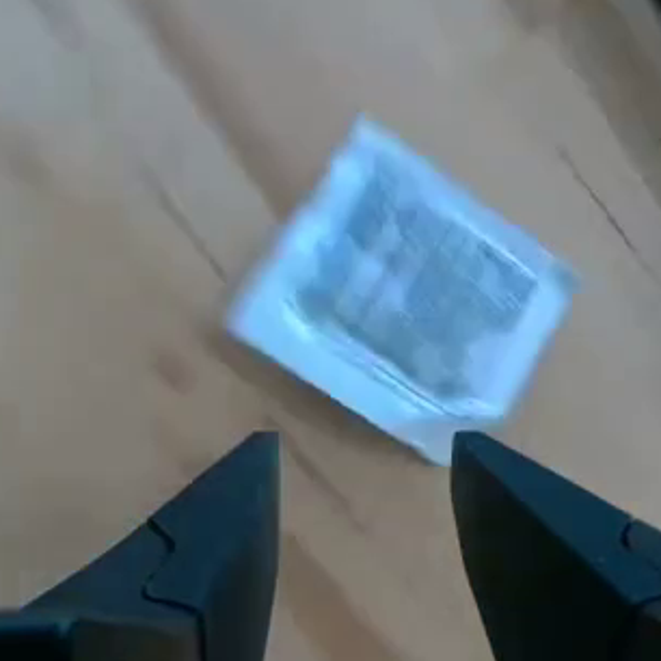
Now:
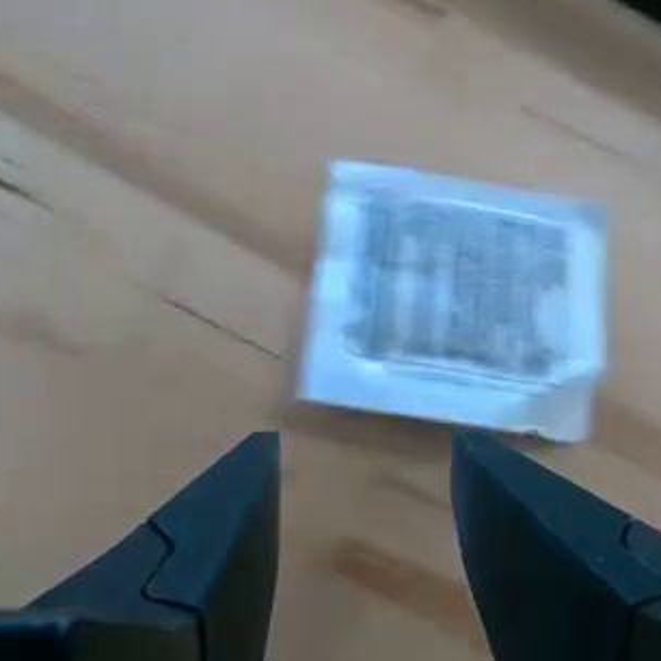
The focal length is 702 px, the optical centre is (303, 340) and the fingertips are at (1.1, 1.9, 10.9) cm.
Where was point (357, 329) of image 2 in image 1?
[306, 289]
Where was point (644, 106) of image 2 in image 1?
out of view
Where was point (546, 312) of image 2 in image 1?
[479, 349]
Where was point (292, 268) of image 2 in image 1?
[274, 205]
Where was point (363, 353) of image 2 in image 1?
[302, 313]
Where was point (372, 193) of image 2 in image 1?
[381, 169]
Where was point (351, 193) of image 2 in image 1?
[363, 159]
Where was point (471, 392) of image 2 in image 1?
[381, 391]
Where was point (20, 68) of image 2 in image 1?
out of view
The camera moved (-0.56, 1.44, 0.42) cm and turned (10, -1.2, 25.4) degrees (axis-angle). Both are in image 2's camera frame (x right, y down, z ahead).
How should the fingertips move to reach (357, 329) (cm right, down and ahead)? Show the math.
Match in image 1: (306, 289)
Lens distortion: small
With the camera's turn undone = (306, 289) rotated by (-10, 1.2, -25.4) degrees = (325, 408)
Disparity in y = 408 - 329 = 79 px
Pixels from centre = 408 - 340 = 68 px
Depth = (focal length * move down - pixels from centre * move ahead) / disparity = (702 * 1.44 - 68 * 0.42) / 79 = (1010.88 - 28.56) / 79 = 982.32 / 79 = 12.4 cm
Right of the camera = (x - centre x) * depth / focal length = (357 - 303) * 12.4 / 702 = 1.0 cm
Down from the camera = (y - centre y) * depth / focal length = (329 - 340) * 12.4 / 702 = -0.2 cm
Offset = (right, down, depth) - fingertips = (1.0, -0.2, 12.4) - (1.1, 1.9, 10.9) = (-0.1, -2.1, 1.5) cm
Between the fingers? no
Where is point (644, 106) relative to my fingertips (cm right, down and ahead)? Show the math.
Match in image 1: out of view, so can't triangulate
Depth by eye ≈ 14.4 cm
Right of the camera = (x - centre x) * depth / focal length = (644 - 303) * 14.4 / 702 = 7.0 cm
Down from the camera = (y - centre y) * depth / focal length = (106 - 340) * 14.4 / 702 = -4.8 cm
Offset = (right, down, depth) - fingertips = (7.0, -4.8, 14.4) - (1.1, 1.9, 10.9) = (5.9, -6.7, 3.5) cm
Between the fingers? no
